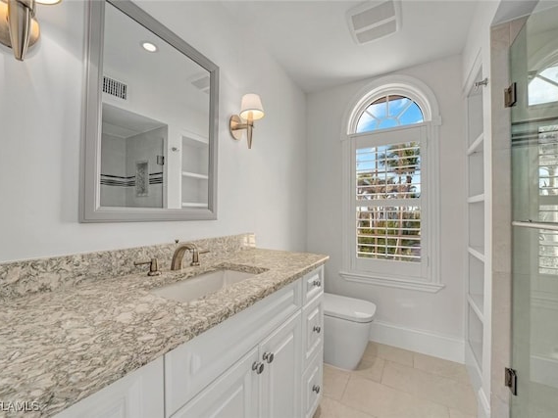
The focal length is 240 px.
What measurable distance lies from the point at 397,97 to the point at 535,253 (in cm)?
173

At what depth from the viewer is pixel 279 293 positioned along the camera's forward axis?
3.26ft

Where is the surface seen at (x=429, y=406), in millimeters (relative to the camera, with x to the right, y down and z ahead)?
(921, 1211, 1444)

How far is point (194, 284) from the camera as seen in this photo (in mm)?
1124

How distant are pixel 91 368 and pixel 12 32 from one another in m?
0.93

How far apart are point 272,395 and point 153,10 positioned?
5.81ft

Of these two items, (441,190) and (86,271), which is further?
(441,190)

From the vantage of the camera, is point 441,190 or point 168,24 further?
point 441,190

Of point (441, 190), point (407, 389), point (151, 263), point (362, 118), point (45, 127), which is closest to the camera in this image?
point (45, 127)

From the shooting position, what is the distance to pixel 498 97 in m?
1.24

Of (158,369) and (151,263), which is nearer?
(158,369)

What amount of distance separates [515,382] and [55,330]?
1.89 metres

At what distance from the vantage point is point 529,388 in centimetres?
111

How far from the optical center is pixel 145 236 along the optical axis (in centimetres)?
109

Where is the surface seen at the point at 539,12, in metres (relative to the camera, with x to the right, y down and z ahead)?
(1.21, -0.91, 1.08)

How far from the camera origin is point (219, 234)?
1492mm

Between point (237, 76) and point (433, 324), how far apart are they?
2496 millimetres

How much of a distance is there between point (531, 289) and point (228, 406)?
146 cm

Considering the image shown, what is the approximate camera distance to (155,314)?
629 millimetres

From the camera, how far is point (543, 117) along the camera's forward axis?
1100mm

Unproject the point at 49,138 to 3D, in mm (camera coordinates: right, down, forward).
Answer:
(-758, -235, 817)

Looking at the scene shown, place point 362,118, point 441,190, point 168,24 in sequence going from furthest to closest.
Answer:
point 362,118 > point 441,190 > point 168,24

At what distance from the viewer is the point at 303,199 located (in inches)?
101
